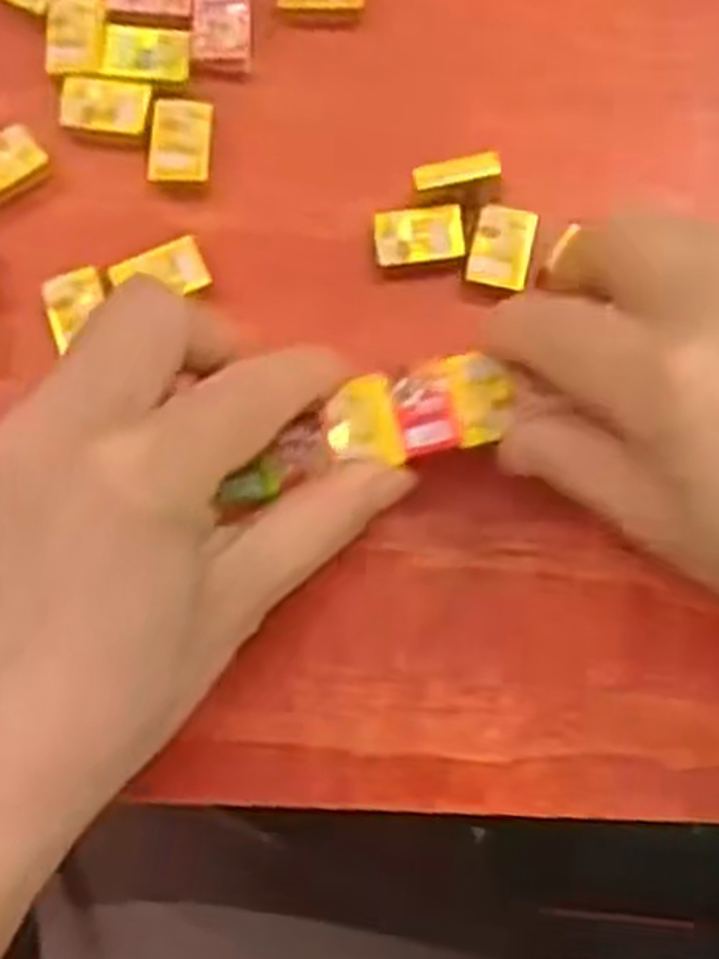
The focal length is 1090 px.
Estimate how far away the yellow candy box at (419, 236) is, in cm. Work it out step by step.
Endpoints: (372, 243), (465, 231)
Physical size ≈ 2.8 cm
Size in the image = √((465 - 372)² + (243 - 231)²) = 94 px
Distance = focal length × physical size / size in the image = 1090 × 2.8 / 94 = 32.5 cm
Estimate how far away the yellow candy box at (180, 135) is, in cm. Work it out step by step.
Endpoints: (179, 97), (179, 184)
Physical size ≈ 2.6 cm
Size in the image = 184 - 97 = 87 px
Distance = focal length × physical size / size in the image = 1090 × 2.6 / 87 = 32.6 cm
